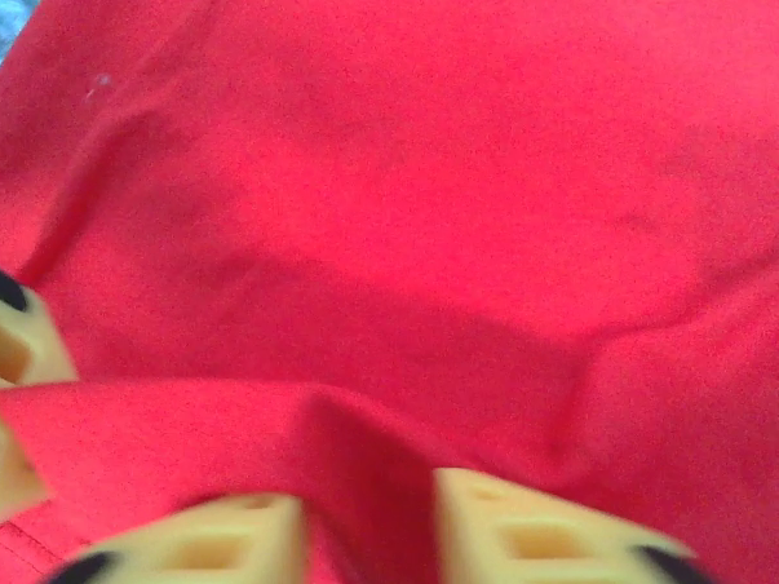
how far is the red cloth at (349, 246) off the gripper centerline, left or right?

left: 0.007 m

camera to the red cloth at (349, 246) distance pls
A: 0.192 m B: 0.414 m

A

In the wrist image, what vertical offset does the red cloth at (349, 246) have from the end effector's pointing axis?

up: 0.010 m

